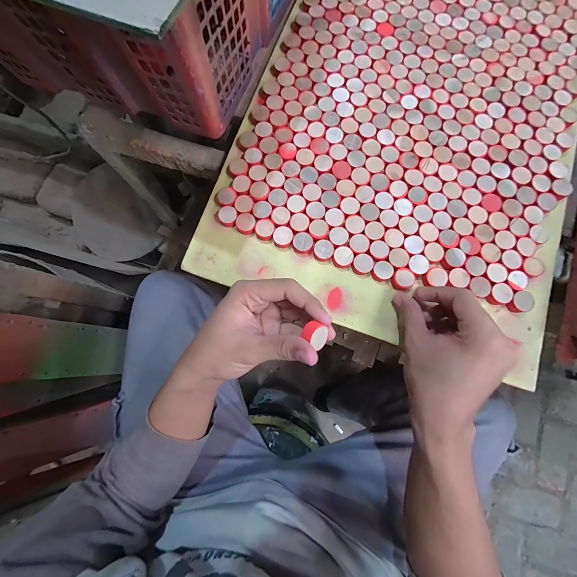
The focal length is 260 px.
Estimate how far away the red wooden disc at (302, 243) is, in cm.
29.5
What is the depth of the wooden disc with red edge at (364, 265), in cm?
29.0
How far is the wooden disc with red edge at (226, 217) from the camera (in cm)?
30.3
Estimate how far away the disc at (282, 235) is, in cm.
29.5
